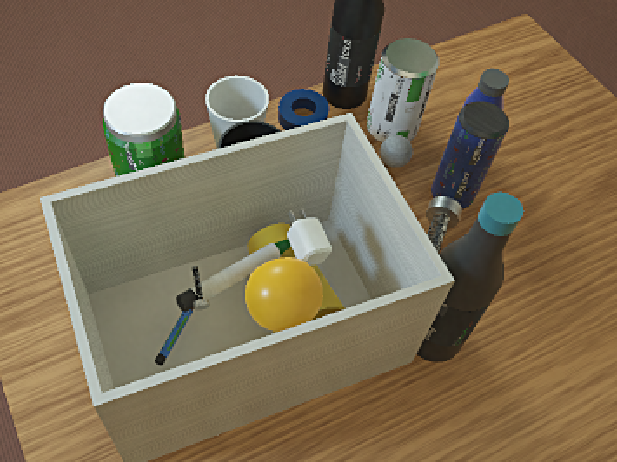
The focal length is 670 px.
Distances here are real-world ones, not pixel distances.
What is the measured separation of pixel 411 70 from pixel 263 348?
400 mm

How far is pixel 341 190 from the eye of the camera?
0.72 metres

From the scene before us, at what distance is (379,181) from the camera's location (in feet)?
2.05

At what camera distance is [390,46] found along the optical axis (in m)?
0.79

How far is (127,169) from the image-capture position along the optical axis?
2.458ft

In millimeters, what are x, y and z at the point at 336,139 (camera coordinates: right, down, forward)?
(27, -90, 672)

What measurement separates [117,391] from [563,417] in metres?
0.45

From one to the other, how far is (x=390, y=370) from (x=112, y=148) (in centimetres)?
38.3

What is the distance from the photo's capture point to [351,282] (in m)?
0.75

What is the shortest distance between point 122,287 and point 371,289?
0.27 meters

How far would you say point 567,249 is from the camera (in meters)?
0.80

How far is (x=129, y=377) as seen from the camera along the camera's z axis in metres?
0.66

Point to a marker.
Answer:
[233, 273]

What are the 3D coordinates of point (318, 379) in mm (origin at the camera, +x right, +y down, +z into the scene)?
(10, 138, 629)

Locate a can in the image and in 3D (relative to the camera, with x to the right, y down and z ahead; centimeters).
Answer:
[470, 151], at (17.1, -8.4, 72.9)

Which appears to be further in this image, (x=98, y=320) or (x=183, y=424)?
(x=98, y=320)

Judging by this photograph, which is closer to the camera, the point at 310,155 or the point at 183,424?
the point at 183,424

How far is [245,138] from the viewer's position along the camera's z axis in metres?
0.75

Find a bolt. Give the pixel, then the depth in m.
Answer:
[442, 217], 0.774 m

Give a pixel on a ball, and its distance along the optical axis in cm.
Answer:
[395, 151], 81.6 cm
